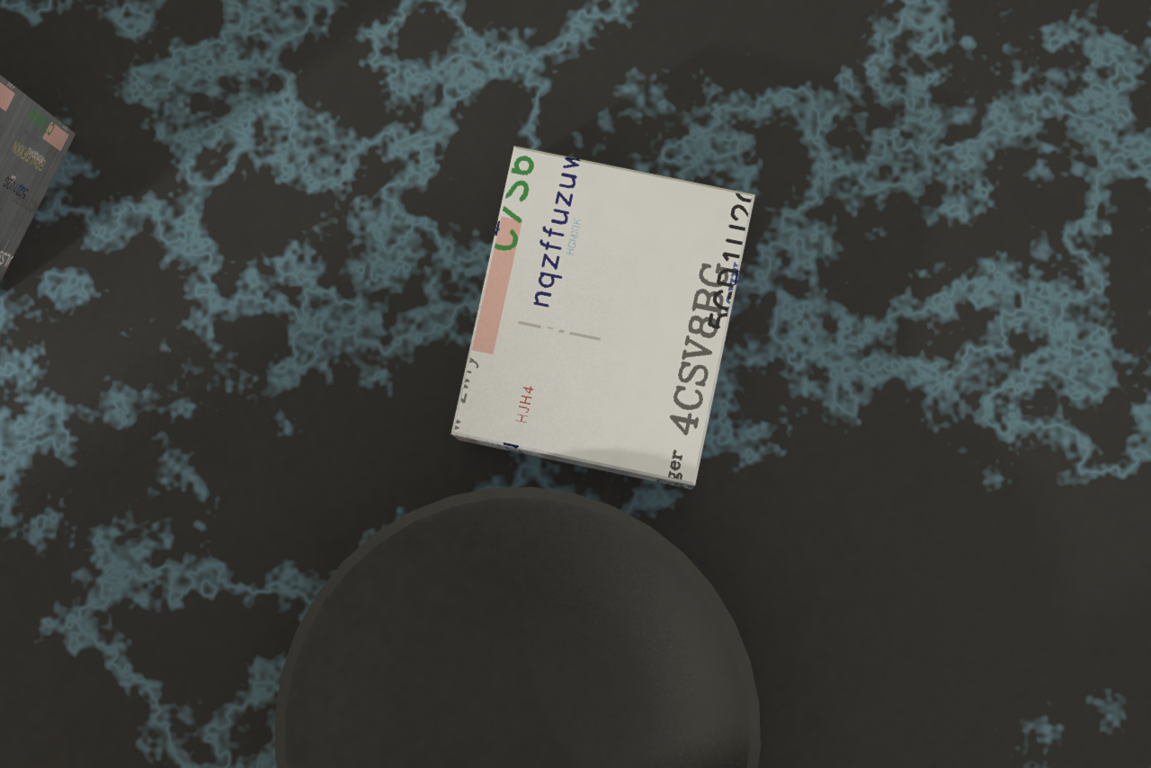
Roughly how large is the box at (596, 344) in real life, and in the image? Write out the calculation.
Actual size ≈ 8.9 cm
Edges: (572, 463), (633, 170)
Apparent size = √((633 − 572)² + (463 − 170)²) = 299 px
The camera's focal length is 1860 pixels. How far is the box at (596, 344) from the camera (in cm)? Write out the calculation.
Depth = focal length × actual size / apparent size = 1860 × 8.9 / 299 = 55.4 cm
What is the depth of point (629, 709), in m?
0.558
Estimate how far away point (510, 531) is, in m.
0.551
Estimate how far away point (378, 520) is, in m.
0.570
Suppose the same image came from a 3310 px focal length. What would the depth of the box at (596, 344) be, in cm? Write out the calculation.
Depth = focal length × actual size / apparent size = 3310 × 8.9 / 299 = 98.5 cm
